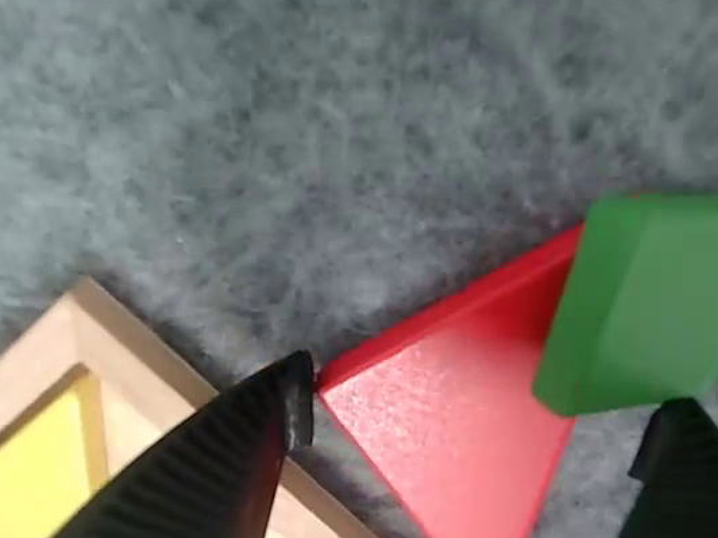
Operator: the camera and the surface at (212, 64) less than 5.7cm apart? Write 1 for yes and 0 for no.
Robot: 0
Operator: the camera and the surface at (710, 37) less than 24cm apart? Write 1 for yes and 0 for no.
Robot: 1
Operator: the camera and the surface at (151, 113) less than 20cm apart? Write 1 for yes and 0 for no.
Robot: 1
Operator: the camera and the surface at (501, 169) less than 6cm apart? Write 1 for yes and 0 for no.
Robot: 0
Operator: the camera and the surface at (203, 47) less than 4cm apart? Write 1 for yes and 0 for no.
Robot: 0
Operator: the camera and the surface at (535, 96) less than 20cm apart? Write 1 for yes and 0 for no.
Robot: 1
